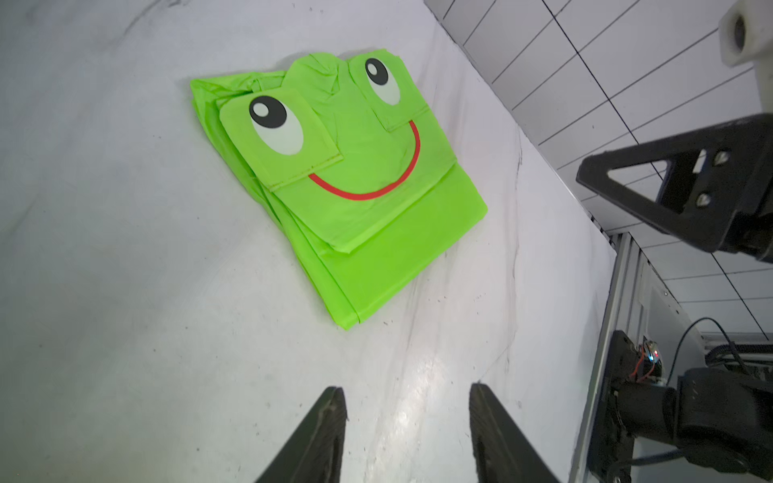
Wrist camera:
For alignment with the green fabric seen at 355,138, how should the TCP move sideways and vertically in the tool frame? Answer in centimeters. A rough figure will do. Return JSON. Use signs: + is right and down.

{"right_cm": -4, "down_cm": -5}

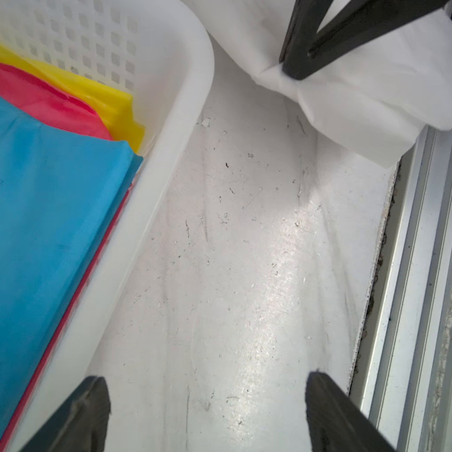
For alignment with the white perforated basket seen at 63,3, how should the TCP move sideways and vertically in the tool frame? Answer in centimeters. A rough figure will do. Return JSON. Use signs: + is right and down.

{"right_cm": -8, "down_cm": -11}

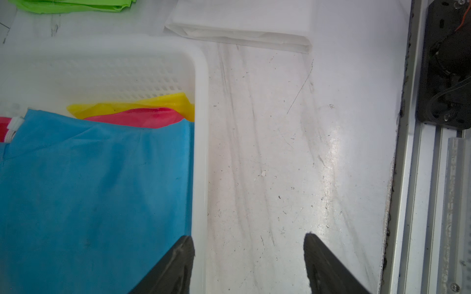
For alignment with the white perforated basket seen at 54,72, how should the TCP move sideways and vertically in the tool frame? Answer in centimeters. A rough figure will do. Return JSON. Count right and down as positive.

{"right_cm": -23, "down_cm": -7}

